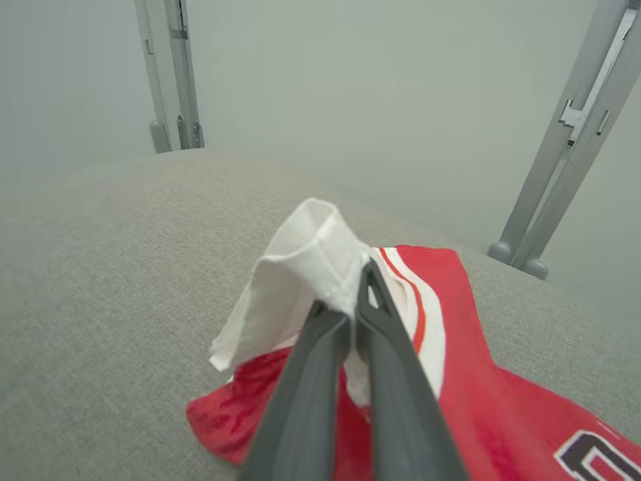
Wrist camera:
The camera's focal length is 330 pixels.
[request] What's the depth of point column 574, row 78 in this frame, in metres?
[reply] Around 0.447 metres.
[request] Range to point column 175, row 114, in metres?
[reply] Roughly 1.065 metres.
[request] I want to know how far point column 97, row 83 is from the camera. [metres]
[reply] Approximately 0.861 metres.
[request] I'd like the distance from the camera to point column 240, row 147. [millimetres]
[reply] The depth is 996 millimetres.
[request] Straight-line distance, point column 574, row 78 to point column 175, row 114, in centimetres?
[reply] Straight line: 104.7 centimetres.
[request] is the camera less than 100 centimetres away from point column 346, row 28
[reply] Yes
